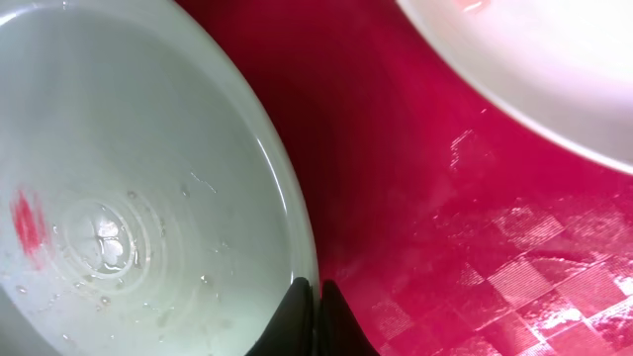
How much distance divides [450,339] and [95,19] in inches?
5.99

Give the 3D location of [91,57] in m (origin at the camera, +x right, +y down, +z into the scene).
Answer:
(-0.074, -0.039, 0.105)

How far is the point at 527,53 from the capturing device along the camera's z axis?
7.4 cm

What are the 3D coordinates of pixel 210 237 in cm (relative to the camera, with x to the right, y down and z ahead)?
(-3.6, 2.1, 11.1)

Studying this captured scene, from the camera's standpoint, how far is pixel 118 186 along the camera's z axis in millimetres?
115

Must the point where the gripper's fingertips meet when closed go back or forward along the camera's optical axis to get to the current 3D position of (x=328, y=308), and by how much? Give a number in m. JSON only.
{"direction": "back", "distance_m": 0.022}

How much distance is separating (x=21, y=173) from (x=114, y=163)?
0.045 m

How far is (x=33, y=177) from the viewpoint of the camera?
0.404ft

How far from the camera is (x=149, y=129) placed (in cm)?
10.7

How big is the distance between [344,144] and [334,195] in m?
0.016

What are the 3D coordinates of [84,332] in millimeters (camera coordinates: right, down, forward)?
(-97, 66, 135)

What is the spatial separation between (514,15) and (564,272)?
6.9 centimetres

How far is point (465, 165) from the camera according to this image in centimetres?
8.8

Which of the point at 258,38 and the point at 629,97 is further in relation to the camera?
the point at 258,38

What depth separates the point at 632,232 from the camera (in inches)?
3.21

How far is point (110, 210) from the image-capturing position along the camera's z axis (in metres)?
0.119

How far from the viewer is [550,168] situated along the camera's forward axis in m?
0.083

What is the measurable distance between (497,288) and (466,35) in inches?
2.79

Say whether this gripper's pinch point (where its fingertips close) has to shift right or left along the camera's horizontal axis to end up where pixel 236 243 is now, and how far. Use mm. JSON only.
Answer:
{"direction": "left", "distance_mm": 26}

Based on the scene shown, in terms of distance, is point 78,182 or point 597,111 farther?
point 78,182

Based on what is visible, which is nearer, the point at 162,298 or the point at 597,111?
the point at 597,111

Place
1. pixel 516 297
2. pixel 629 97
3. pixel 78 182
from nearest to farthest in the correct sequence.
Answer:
pixel 629 97, pixel 516 297, pixel 78 182

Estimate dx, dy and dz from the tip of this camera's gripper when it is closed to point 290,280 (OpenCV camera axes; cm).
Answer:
(-0.7, -0.1, 1.0)

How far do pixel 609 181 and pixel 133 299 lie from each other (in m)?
0.160

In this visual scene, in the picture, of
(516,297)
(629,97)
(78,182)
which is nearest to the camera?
(629,97)

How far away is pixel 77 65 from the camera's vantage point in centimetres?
10.8

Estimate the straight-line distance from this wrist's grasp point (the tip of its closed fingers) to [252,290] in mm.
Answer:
26
